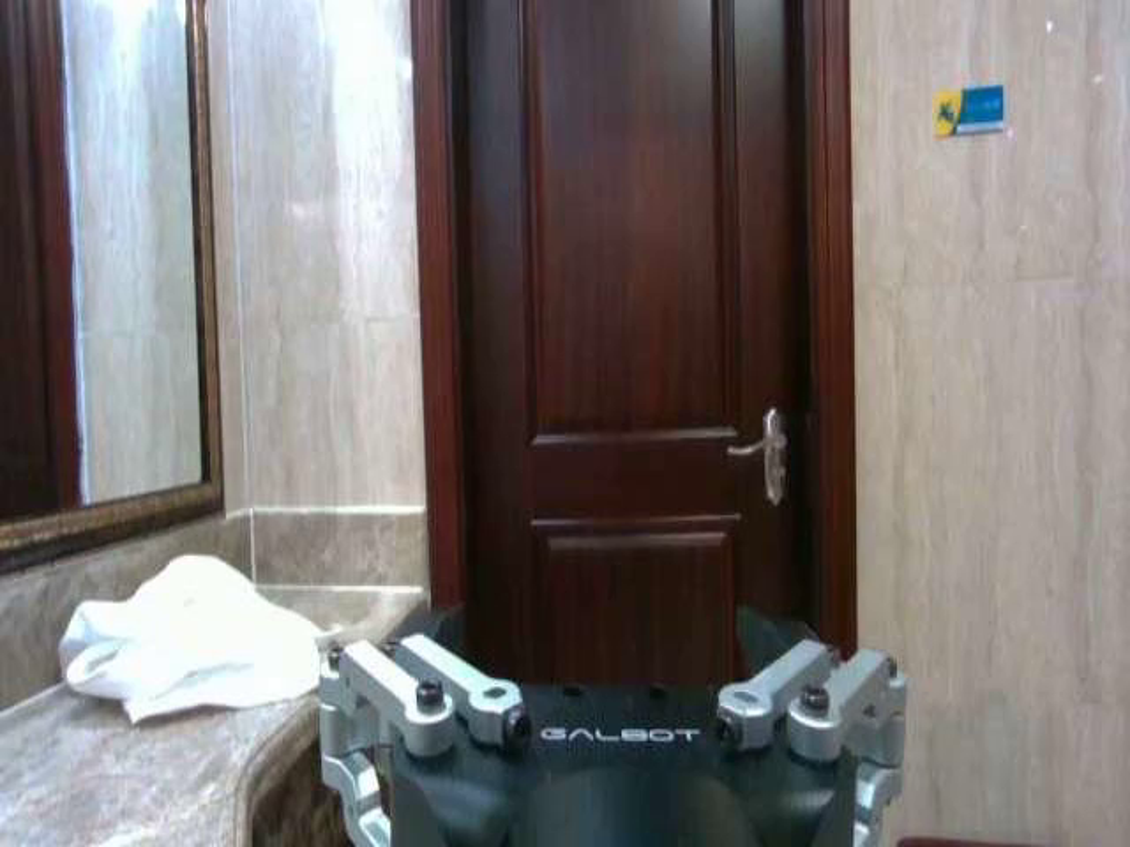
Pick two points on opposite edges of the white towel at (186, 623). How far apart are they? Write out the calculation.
Physical size ≈ 19.4 cm
Edge pixels: (178, 559), (198, 704)
Size in pixels = √((198 - 178)² + (704 - 559)²) = 146 px
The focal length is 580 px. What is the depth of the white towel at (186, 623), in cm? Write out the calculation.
Distance = focal length · physical size / size in pixels = 580 · 19.4 / 146 = 77.1 cm
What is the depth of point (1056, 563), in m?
1.081
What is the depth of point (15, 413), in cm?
121.2
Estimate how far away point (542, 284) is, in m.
1.250
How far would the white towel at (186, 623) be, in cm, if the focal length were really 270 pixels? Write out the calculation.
Distance = focal length · physical size / size in pixels = 270 · 19.4 / 146 = 35.9 cm
